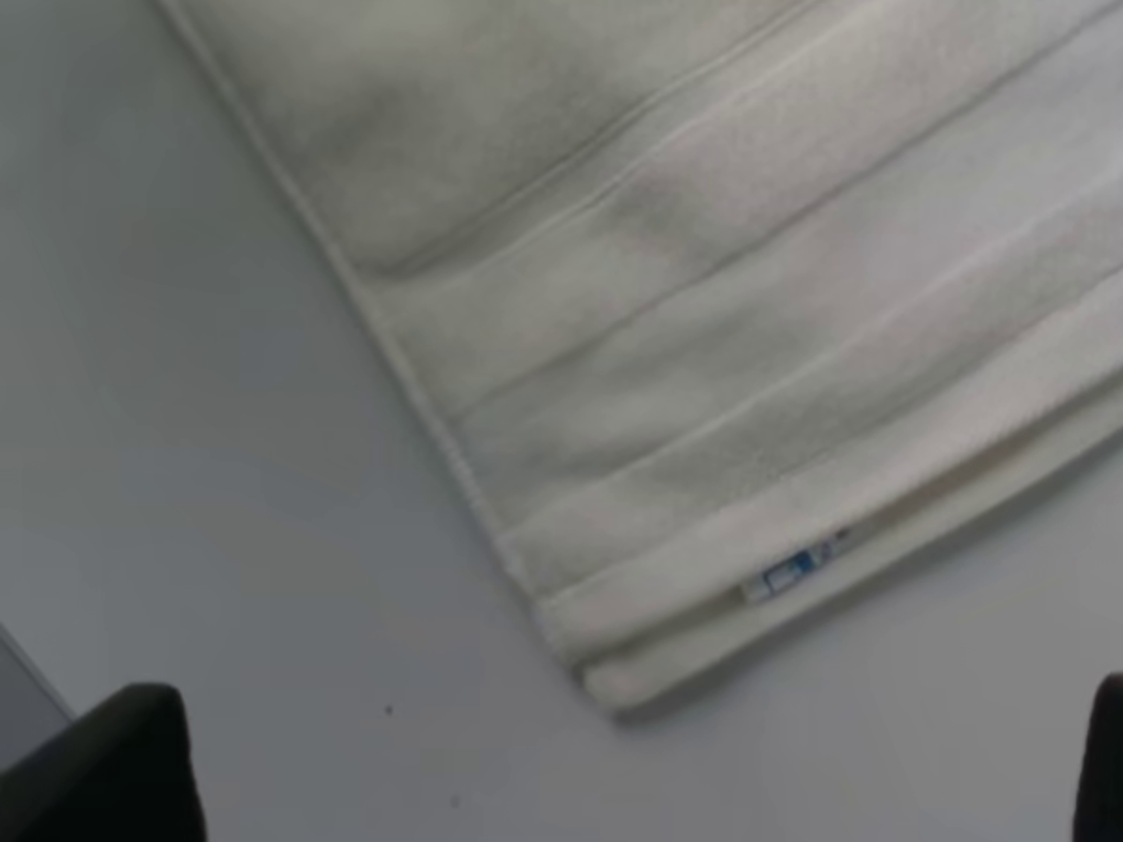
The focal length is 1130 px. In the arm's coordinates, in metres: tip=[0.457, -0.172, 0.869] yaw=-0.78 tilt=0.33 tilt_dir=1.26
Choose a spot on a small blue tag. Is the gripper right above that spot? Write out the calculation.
Small blue tag: at (786, 572)
Going straight down, the gripper lands at: (711, 498)
Offset right in the picture ≈ 0.017 m
Offset up in the picture ≈ -0.017 m
Picture right, in the arm's axes = (cos(yaw), sin(yaw)) = (cos(-0.78), sin(-0.78)) = (0.711, -0.703)
Picture up, in the arm's axes = (-sin(yaw), cos(yaw)) = (0.703, 0.711)
Move = offset right × picture right + offset up × picture up = 0.017 × (0.711, -0.703) + (-0.017) × (0.703, 0.711) = (0.000, -0.024) m
Target = tip + move = (0.457, -0.172) + (0.000, -0.024) = (0.457, -0.196) m
Distance to move = √(0.000² + (-0.024)²) = 0.024 m
Lined up (within 0.02 m)? 0.024 ≥ 0.02, so no
